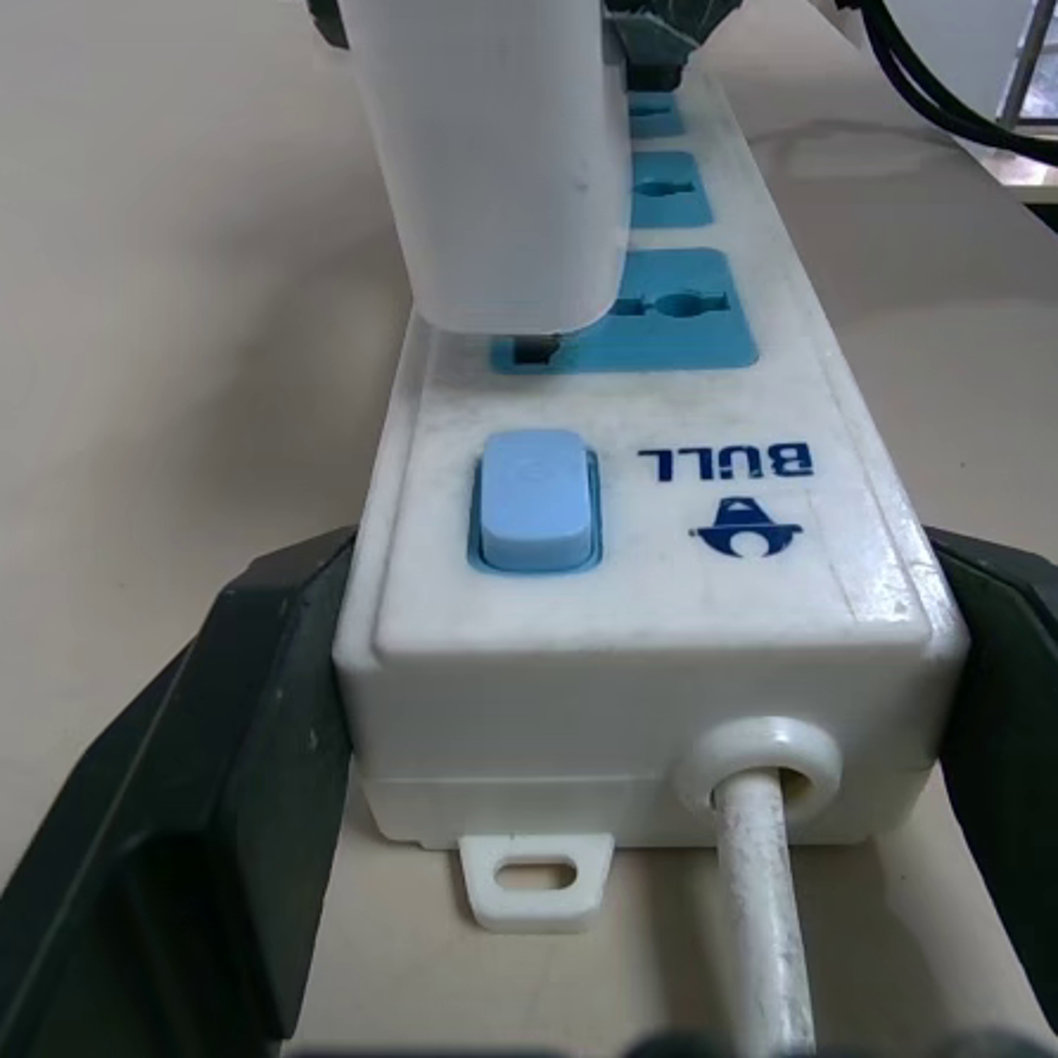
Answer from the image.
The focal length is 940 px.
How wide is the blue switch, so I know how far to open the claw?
0.5 in, roughly.
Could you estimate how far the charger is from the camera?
Somewhere near 3.3 in.
